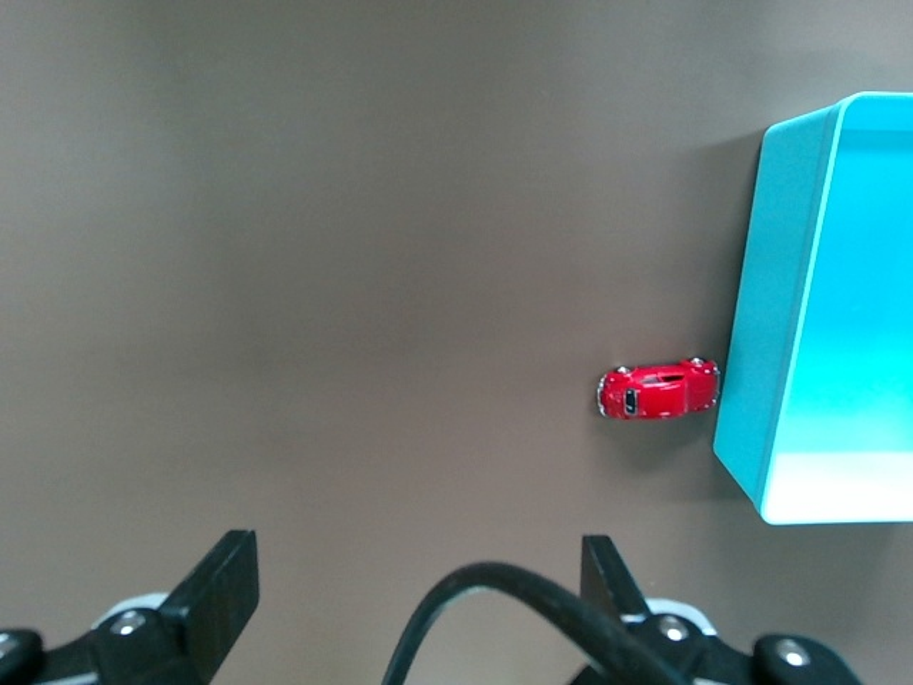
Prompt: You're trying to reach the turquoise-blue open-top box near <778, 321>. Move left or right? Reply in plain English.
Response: In the photo, the turquoise-blue open-top box near <778, 321> is found to the right of the gripper.

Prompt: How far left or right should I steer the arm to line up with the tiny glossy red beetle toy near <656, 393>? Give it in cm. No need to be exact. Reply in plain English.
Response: The lateral shift required before the jaws line up with the tiny glossy red beetle toy near <656, 393> is 15 cm right.

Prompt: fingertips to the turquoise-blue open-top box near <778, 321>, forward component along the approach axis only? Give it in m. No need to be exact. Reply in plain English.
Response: Looking down the gripper's axis, the fingertips are behind the turquoise-blue open-top box near <778, 321> by 0.19 m.

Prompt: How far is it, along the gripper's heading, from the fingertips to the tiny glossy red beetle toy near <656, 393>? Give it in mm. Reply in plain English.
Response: The tiny glossy red beetle toy near <656, 393> lies ahead of the gripper tips, along the gripper axis, by 221 mm.

